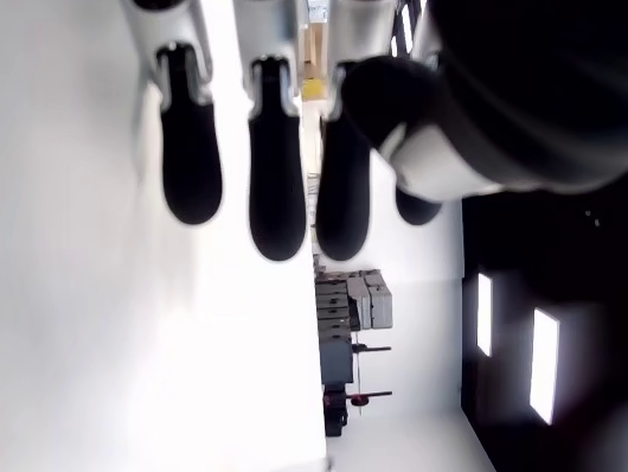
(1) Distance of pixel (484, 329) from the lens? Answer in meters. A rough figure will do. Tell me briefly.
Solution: Looking through the camera, pixel (484, 329) is about 3.2 m away.
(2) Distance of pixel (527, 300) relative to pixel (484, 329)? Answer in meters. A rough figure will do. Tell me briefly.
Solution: Straight-line distance, pixel (484, 329) to pixel (527, 300): 0.4 m.
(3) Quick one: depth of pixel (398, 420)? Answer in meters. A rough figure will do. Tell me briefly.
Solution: In this image, the depth of pixel (398, 420) is roughly 3.4 m.
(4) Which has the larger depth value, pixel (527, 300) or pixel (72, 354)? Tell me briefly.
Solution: In this photo, of pixel (527, 300) and pixel (72, 354), the more distant one is pixel (527, 300).
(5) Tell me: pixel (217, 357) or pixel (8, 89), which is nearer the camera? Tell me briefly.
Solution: Comparing how far pixel (217, 357) and pixel (8, 89) are from the camera, the nearer is pixel (8, 89).
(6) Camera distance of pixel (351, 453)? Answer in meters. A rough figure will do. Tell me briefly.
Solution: The estimated depth of pixel (351, 453) from the camera is 3.1 m.
